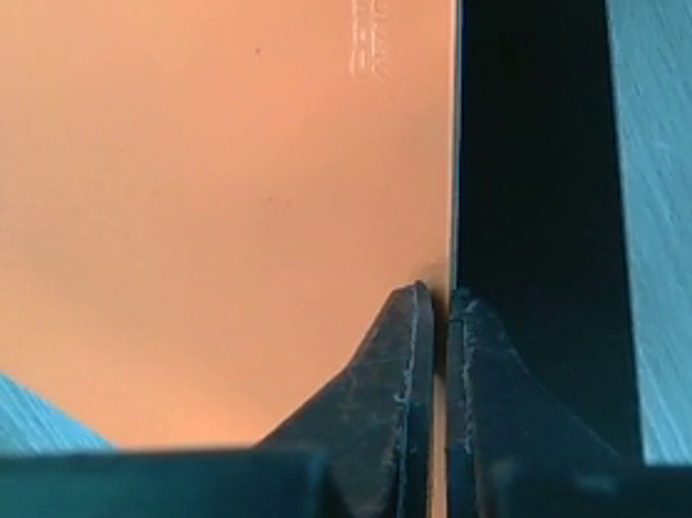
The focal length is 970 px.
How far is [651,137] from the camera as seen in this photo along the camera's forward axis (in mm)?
412

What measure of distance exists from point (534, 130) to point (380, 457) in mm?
95

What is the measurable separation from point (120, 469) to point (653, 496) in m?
0.018

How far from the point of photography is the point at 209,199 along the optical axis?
19.8 cm

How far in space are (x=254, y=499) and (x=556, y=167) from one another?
0.134m

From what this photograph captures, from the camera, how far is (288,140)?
17.6 cm

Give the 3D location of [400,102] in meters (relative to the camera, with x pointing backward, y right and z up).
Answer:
(-0.153, 0.009, 0.025)

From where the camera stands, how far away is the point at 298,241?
17.7 centimetres

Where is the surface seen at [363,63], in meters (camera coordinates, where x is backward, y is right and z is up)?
(-0.159, 0.003, 0.032)

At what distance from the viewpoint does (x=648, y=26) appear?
1.303 ft

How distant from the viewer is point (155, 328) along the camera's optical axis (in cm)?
22.7

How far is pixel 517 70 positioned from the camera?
16.6cm

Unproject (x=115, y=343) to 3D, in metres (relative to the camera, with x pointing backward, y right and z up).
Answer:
(-0.244, -0.055, -0.020)

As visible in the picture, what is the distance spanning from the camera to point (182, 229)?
0.686 feet

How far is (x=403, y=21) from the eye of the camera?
0.151m
